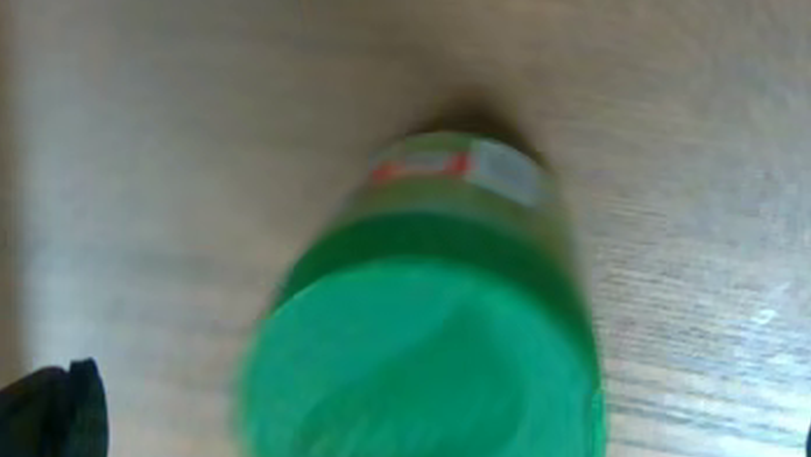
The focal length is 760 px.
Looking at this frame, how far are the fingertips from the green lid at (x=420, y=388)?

approx. 3 centimetres

